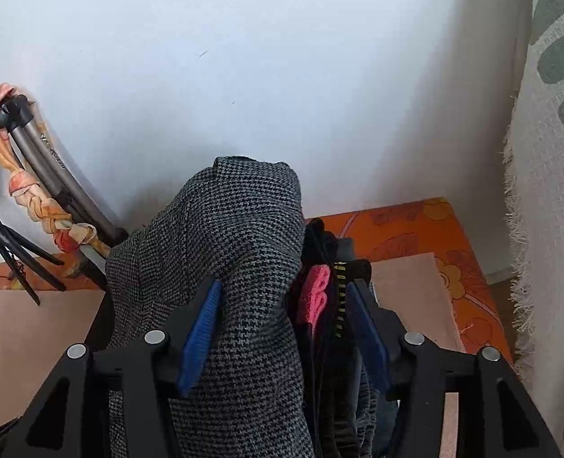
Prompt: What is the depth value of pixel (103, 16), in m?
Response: roughly 0.15 m

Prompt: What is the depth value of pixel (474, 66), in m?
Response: roughly 0.19 m

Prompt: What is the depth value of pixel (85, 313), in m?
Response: roughly 0.33 m

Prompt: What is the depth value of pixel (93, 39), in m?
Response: roughly 0.17 m

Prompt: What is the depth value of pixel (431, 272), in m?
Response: roughly 0.29 m

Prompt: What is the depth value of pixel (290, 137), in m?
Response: roughly 0.26 m

